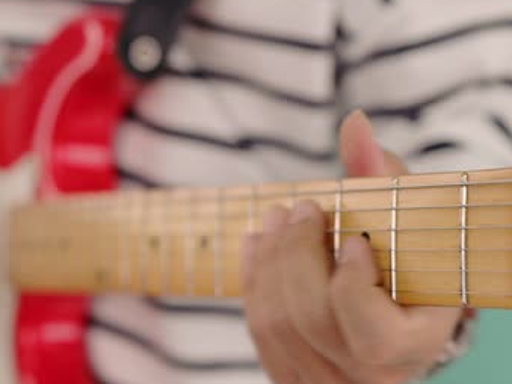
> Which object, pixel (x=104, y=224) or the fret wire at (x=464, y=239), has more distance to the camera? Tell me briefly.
Pixel (x=104, y=224) is further away.
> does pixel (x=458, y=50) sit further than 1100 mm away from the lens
no
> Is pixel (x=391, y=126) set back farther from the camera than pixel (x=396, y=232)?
yes
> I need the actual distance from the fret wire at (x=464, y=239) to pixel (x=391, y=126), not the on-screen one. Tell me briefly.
It's about 168 mm.
